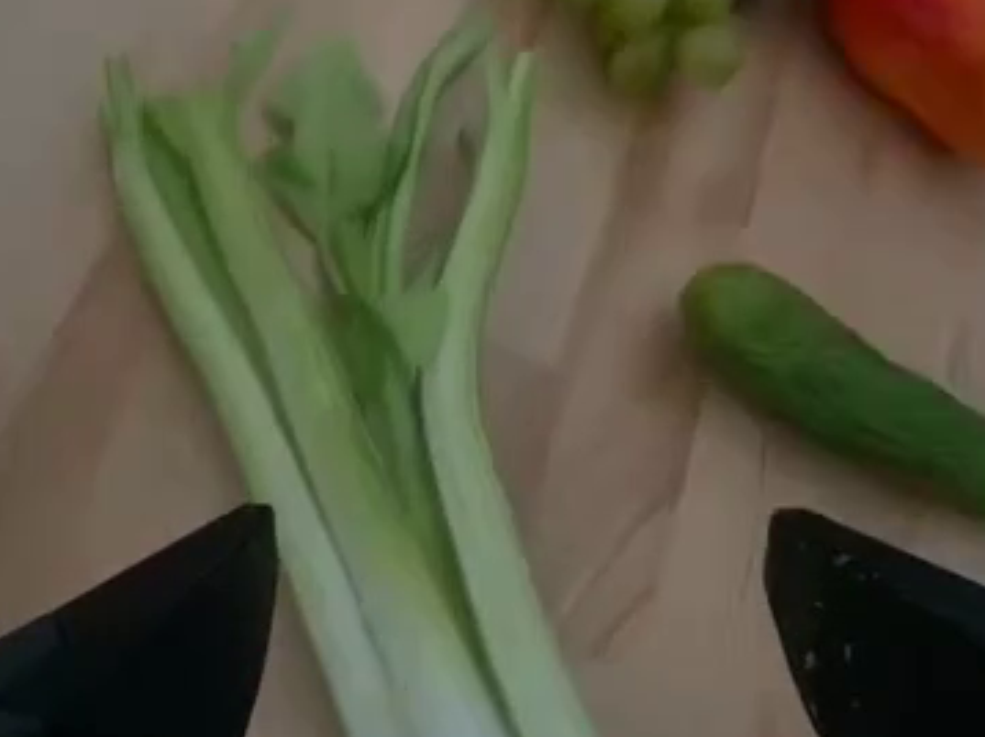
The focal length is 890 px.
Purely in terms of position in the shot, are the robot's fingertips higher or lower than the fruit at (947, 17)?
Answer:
lower
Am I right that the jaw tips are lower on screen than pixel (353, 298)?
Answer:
yes
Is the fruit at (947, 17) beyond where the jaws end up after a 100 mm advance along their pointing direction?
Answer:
yes
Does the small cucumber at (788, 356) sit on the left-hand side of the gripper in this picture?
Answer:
no
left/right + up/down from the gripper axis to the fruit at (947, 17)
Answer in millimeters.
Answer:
right 156 mm / up 76 mm
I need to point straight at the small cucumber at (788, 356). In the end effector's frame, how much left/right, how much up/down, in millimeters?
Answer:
right 88 mm / down 22 mm
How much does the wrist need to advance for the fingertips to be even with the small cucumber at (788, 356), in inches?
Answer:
about 6 in
